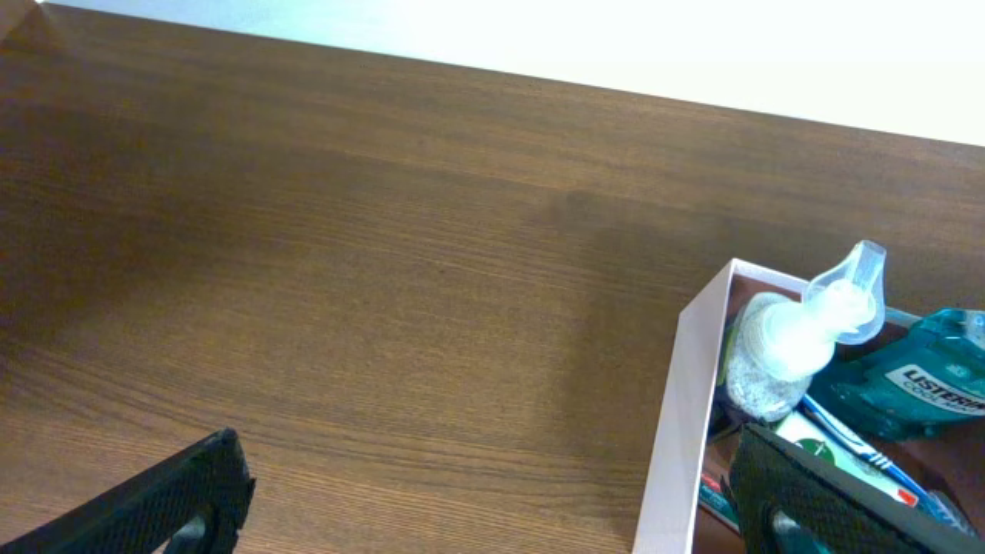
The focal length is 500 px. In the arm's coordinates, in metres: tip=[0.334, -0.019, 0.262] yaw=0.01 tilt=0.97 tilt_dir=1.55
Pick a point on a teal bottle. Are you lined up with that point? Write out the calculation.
Teal bottle: pixel (904, 391)
Going straight down, the gripper lands at: (473, 528)
Gap right in the image ≈ 0.276 m
Gap up in the image ≈ 0.077 m
Image right, in the arm's axes = (cos(yaw), sin(yaw)) = (cos(0.01), sin(0.01)) = (1.000, 0.010)
Image up, in the arm's axes = (-sin(yaw), cos(yaw)) = (-0.010, 1.000)
Move = gap right · image right + gap up · image up = 0.276 · (1.000, 0.010) + 0.077 · (-0.010, 1.000) = (0.275, 0.080) m
Target = tip + move = (0.334, -0.019) + (0.275, 0.080) = (0.609, 0.061) m
Distance to move = √(0.275² + 0.080²) = 0.286 m
Lined up (within 0.02 m)? 0.286 ≥ 0.02, so no
